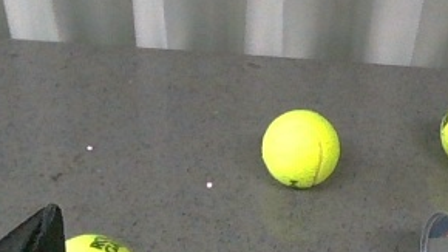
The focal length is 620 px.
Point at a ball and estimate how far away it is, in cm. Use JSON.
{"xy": [302, 146], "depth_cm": 50.7}
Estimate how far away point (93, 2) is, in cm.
75.6
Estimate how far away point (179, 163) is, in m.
0.561
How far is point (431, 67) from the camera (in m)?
0.756
